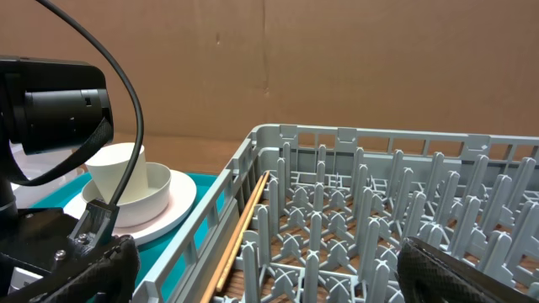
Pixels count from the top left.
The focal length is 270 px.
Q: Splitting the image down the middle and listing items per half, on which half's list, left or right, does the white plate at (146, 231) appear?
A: Left
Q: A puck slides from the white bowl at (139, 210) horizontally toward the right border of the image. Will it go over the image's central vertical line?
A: Yes
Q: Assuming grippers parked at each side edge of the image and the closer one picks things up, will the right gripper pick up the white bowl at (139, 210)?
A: No
